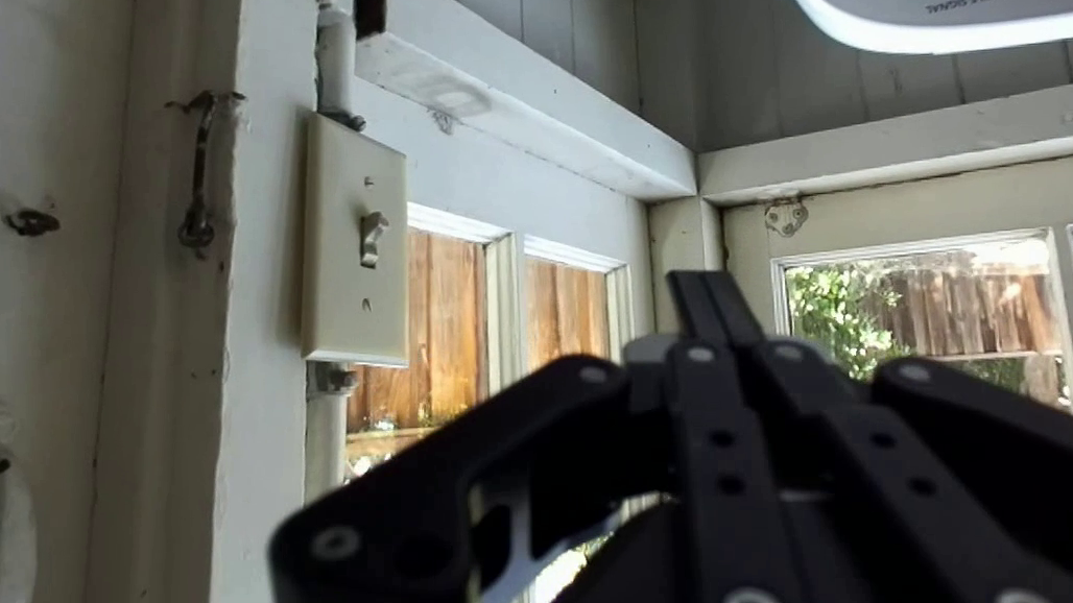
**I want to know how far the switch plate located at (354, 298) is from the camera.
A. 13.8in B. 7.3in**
A

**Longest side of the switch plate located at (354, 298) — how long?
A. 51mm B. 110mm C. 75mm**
B

